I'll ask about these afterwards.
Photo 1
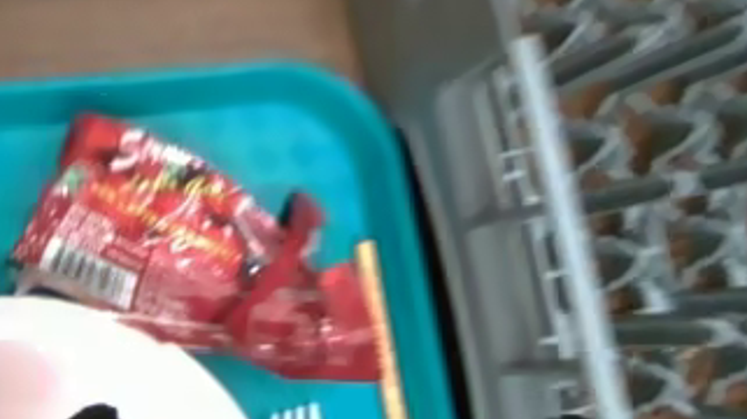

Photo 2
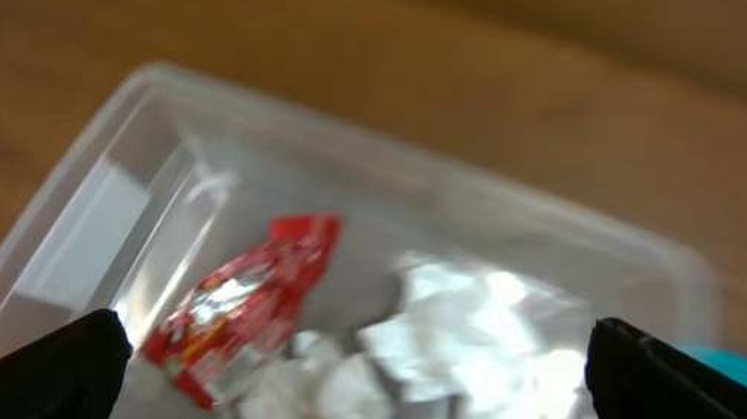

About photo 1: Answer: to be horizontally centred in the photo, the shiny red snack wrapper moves right.
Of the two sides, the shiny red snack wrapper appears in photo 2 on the left.
